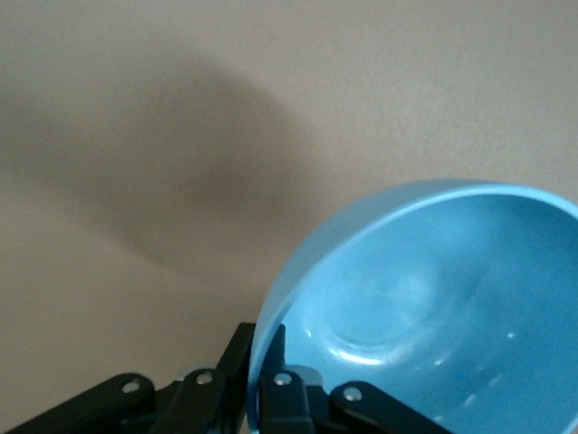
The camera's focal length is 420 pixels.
<question>How far is pixel (232,63) from where the picture was taken? A rough figure will do.</question>
<answer>approx. 0.26 metres</answer>
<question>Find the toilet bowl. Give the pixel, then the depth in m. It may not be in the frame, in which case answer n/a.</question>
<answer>n/a</answer>
<question>Point to a bowl, then give the depth in m. It may not be in the frame, in which case answer n/a.</question>
<answer>(443,319), 0.19 metres</answer>
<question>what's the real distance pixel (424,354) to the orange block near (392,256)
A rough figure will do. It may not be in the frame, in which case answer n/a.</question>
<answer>n/a</answer>
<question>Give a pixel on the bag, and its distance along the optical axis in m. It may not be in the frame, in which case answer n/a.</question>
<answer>n/a</answer>
